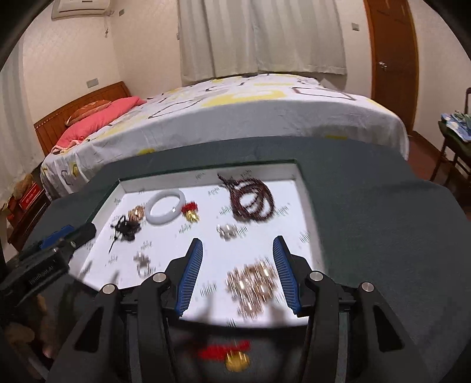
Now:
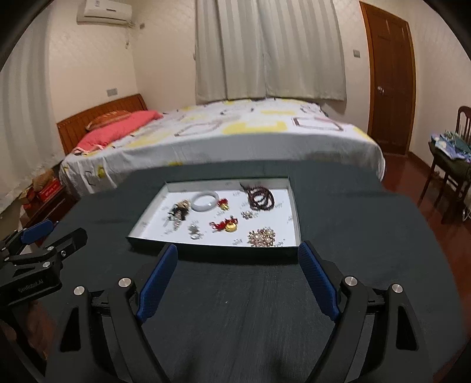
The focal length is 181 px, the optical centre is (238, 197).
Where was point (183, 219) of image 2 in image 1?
[132, 238]
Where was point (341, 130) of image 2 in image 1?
[352, 99]
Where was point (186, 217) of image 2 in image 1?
[136, 236]
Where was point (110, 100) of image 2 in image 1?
[90, 91]
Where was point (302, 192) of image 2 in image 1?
[318, 184]
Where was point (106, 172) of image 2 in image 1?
[79, 169]
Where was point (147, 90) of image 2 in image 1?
[130, 77]
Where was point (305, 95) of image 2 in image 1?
[301, 69]
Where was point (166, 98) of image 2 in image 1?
[150, 83]
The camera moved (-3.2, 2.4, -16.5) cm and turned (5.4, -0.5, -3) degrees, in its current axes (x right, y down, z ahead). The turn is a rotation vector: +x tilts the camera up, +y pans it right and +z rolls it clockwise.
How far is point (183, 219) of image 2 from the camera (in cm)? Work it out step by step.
Same point in image 1: (132, 238)
Lens distortion: too large to triangulate
Estimated depth ≈ 38.2 cm
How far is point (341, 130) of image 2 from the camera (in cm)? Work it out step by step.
Same point in image 1: (352, 99)
Lens distortion: too large to triangulate
Estimated depth ≈ 62.0 cm
